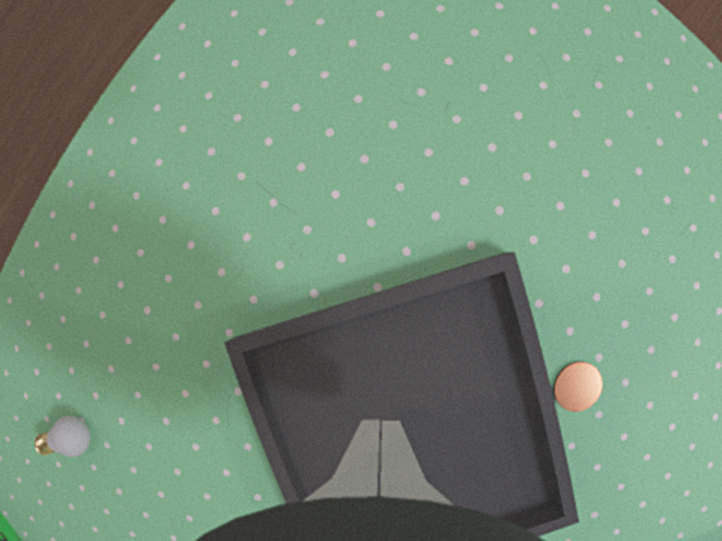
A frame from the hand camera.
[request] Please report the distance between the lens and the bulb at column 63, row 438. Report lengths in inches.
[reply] approx. 8.0 in
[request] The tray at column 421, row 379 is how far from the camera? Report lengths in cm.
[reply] approx. 20.2 cm
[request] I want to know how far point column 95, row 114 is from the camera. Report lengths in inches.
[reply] approx. 8.5 in
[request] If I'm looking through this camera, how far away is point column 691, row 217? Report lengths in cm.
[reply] approx. 19.1 cm
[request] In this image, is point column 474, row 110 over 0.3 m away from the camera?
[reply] no
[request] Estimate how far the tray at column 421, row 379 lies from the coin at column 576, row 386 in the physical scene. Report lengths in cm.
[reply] approx. 7.0 cm
